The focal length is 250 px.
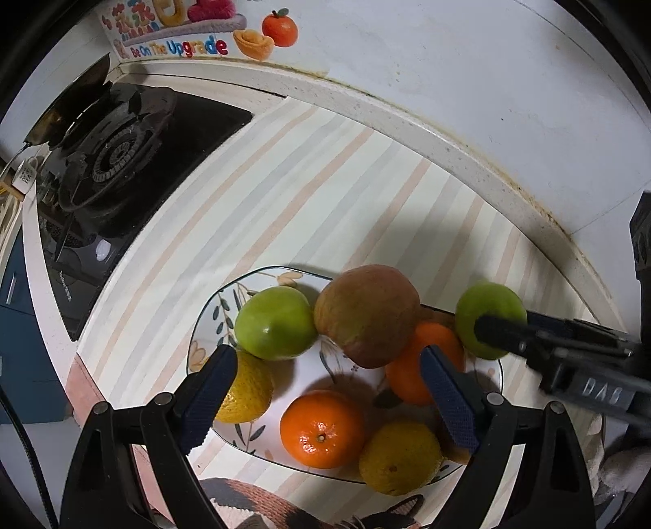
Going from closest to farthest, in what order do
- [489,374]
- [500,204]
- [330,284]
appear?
[330,284]
[489,374]
[500,204]

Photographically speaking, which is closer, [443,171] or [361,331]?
[361,331]

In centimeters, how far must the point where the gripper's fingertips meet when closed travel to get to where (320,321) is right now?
2.3

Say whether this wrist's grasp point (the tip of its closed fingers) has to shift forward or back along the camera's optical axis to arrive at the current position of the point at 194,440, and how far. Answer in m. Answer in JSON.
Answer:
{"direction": "back", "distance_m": 0.068}

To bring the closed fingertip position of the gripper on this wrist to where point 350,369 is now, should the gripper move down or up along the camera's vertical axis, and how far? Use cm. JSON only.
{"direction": "down", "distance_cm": 4.2}

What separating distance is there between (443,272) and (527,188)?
15.1cm

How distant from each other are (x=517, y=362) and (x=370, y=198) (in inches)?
9.56

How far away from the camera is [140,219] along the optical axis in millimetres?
236

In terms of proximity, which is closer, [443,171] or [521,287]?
[521,287]

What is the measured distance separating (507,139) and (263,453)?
36.6 centimetres

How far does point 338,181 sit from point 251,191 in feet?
0.307

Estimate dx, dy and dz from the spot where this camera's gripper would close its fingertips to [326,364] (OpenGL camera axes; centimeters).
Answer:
(0.0, -3.7, -6.7)

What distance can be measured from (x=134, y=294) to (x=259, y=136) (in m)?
0.240

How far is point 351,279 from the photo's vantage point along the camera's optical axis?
0.492 feet

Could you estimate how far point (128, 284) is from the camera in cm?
21.8

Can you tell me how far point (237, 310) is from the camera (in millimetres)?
200

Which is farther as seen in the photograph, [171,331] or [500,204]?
[500,204]

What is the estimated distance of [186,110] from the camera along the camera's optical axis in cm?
29.0

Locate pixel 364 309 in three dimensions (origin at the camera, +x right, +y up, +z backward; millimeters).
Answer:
(21, -18, -137)

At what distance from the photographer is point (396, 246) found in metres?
0.234

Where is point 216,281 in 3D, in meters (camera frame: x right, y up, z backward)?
(-0.106, -0.004, -0.222)

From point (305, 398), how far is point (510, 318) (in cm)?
15.4

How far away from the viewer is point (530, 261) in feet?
0.764

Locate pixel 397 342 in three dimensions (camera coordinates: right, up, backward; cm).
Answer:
(4.1, -3.9, -14.0)

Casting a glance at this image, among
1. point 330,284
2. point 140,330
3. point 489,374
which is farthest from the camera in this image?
point 140,330

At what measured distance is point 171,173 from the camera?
25.3 cm

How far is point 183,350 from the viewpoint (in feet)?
0.667
